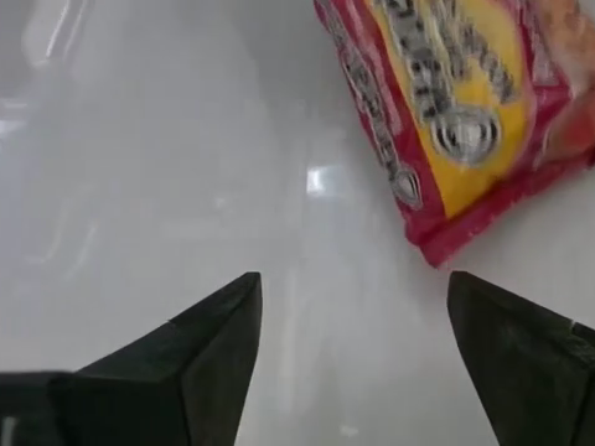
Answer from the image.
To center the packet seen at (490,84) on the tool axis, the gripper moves 4.8 cm right and 5.4 cm up.
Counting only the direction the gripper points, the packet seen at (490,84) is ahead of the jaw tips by 5.0 cm.
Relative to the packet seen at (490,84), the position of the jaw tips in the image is lower.
